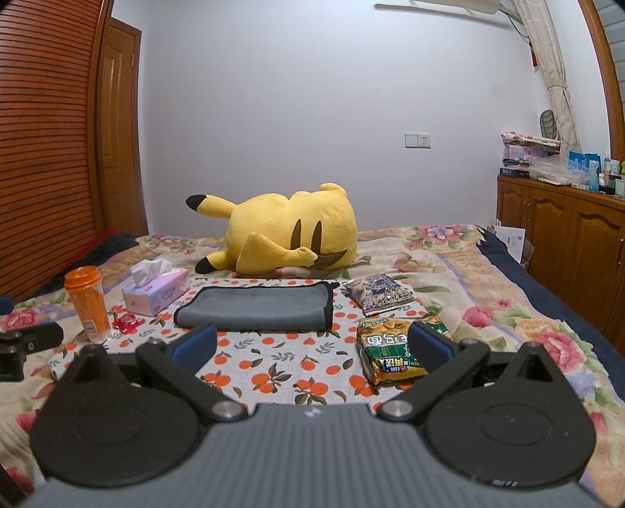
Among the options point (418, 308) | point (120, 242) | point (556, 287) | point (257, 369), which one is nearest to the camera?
point (257, 369)

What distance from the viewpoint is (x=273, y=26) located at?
1.46 m

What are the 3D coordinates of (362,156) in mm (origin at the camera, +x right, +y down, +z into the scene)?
(296, -618, 1688)

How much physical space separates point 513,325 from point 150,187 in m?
2.25

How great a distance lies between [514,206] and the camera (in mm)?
1431

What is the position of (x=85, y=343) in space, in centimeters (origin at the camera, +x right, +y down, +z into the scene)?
(-43.9, 16.6, 40.8)

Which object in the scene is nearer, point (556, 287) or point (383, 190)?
point (556, 287)

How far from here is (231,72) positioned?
1.58 m

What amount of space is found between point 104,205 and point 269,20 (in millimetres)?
1562

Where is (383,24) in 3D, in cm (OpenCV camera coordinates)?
(45.2, -151.8, 139.2)

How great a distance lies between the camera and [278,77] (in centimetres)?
157.5

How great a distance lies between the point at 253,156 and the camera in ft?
5.73

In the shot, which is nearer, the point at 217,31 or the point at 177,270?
the point at 177,270

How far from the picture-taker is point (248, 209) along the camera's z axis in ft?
2.61

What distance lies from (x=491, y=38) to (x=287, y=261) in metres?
2.11

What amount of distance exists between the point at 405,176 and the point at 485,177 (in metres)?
0.57

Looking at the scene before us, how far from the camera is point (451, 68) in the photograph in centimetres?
143.5

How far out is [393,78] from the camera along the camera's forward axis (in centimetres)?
151.4

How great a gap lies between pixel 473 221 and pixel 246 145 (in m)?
1.58

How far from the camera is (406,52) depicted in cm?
144.4

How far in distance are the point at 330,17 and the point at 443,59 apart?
0.78 m

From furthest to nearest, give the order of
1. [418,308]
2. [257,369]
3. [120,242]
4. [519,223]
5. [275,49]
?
[275,49] → [519,223] → [120,242] → [418,308] → [257,369]

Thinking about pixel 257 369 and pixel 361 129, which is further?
pixel 361 129
